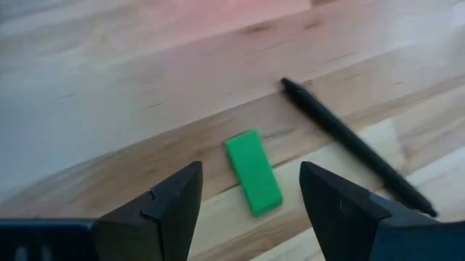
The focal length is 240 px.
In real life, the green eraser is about 5.0 centimeters long.
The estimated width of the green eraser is 2.1 centimeters.
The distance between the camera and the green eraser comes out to 13.7 centimeters.
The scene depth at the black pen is 15.2 centimeters.
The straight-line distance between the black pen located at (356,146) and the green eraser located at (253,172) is 7.1 centimeters.
